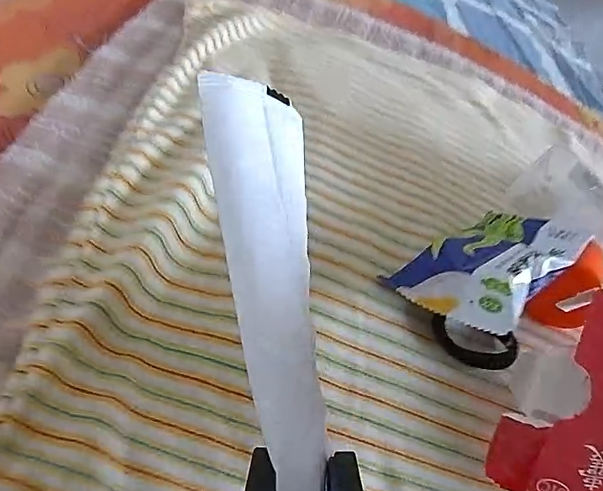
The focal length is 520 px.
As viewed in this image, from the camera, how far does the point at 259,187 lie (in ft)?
0.410

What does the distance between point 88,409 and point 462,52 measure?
17.36 inches

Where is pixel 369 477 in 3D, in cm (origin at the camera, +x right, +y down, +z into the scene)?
(2.4, 8.0, 16.8)

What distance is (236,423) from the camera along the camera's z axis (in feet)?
0.539

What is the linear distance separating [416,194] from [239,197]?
162 millimetres

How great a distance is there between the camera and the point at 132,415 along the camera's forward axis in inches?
6.04

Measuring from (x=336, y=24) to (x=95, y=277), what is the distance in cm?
27.6

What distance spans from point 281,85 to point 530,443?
22.9 centimetres

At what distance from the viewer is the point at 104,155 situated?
224 millimetres

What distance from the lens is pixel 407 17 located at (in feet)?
1.511

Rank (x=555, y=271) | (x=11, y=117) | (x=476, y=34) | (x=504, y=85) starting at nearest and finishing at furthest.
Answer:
(x=555, y=271) < (x=11, y=117) < (x=504, y=85) < (x=476, y=34)

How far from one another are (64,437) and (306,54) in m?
0.267

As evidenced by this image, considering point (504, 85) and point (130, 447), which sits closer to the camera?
point (130, 447)

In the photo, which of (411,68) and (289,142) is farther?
(411,68)

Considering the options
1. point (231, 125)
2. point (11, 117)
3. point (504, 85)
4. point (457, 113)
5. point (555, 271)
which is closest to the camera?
point (231, 125)

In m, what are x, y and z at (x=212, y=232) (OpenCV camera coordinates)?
(-0.036, -0.006, 0.211)

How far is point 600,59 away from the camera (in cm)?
153.2

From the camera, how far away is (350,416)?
180 mm

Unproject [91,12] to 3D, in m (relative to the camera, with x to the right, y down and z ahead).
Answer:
(-0.145, -0.170, 0.319)

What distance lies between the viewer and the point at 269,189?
0.412 feet

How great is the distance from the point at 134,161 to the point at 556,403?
0.617ft

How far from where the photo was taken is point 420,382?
0.198 m

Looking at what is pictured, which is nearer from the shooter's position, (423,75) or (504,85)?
(423,75)
